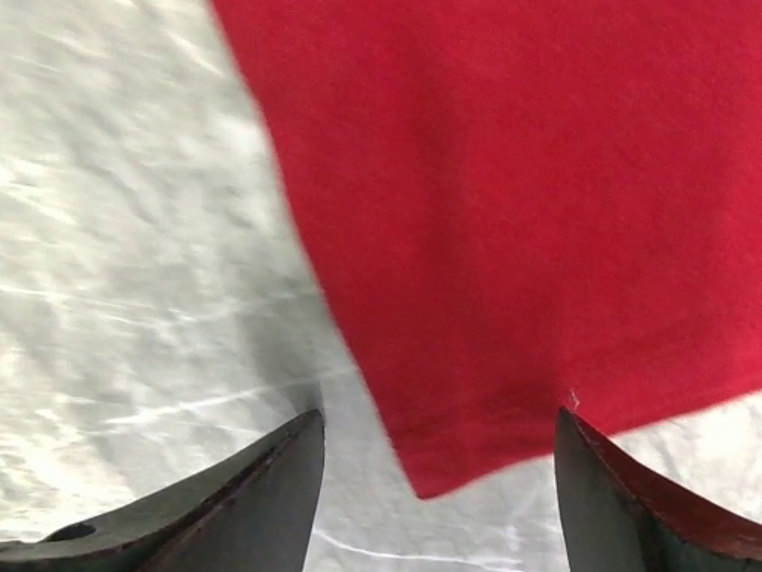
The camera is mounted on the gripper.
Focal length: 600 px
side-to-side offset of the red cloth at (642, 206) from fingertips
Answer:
Right 45 millimetres.
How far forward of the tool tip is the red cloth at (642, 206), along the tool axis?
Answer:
25 millimetres.
